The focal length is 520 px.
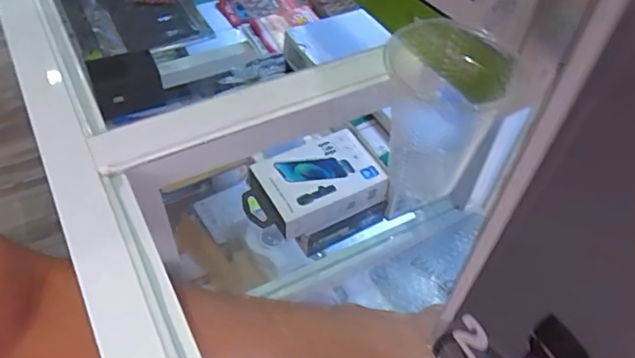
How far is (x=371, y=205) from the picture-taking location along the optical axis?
0.546 m

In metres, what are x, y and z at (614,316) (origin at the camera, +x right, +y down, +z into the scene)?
(0.077, 0.036, 0.135)

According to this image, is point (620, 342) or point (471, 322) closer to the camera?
point (620, 342)

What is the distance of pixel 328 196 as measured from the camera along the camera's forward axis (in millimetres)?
515

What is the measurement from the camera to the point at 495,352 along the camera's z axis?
18.8 cm

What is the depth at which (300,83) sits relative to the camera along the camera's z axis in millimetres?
335

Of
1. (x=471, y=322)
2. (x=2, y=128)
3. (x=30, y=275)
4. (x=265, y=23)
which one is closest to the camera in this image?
(x=471, y=322)

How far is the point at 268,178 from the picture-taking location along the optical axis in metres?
0.517

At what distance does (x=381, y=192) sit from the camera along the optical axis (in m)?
0.545

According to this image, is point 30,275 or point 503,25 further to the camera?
point 30,275

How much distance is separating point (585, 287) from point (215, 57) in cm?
67.7

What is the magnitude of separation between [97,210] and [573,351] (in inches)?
8.95

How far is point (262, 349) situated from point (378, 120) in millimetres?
293

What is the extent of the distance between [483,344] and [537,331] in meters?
0.036

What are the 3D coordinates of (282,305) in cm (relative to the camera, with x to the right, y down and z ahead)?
(-2.6, 9.1, 37.7)

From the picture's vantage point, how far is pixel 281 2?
2.660 ft

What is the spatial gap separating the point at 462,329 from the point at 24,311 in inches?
10.32

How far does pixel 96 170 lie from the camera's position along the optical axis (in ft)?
0.941

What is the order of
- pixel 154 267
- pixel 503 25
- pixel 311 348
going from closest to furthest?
pixel 154 267 → pixel 503 25 → pixel 311 348

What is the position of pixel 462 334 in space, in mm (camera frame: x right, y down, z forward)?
(56, 60, 203)

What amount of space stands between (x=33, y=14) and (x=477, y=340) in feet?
1.179

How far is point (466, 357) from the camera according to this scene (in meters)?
0.206
